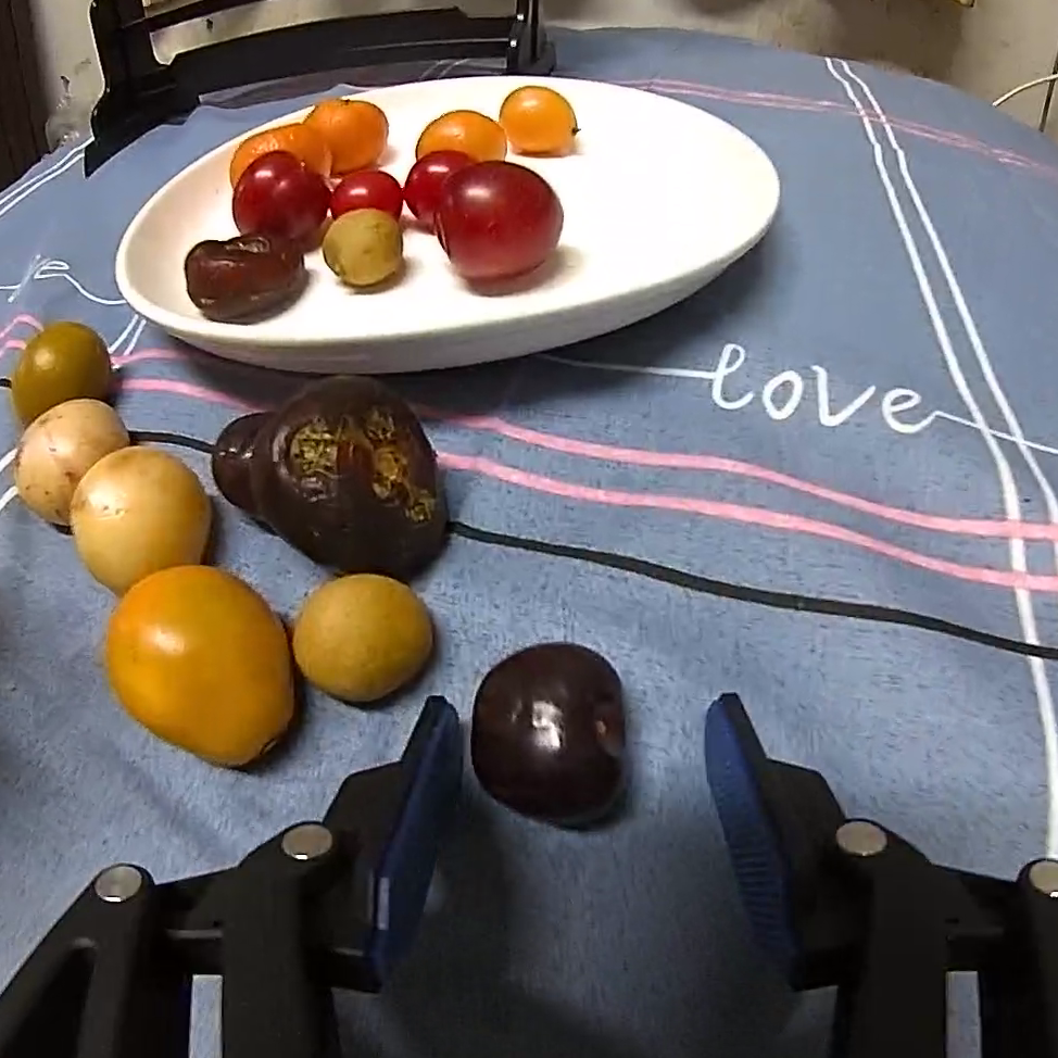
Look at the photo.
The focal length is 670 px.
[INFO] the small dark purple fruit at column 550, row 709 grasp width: 2.7 cm.
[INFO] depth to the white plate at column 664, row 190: 24.9 cm.
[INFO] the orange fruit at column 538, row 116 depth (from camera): 26.5 cm.
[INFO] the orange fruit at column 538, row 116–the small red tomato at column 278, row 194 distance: 13.2 cm.
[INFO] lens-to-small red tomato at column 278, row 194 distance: 20.1 cm.
